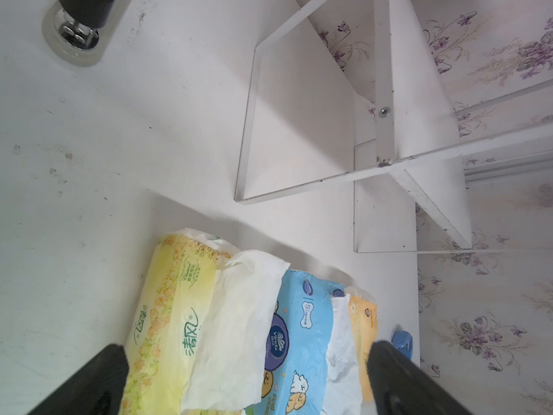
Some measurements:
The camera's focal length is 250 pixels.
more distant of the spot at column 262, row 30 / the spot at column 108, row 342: the spot at column 262, row 30
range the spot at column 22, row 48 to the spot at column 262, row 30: 283 millimetres
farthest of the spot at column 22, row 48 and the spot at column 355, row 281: the spot at column 355, row 281
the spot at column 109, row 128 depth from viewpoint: 188 millimetres
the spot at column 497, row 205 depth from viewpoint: 778 millimetres
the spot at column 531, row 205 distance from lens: 734 millimetres
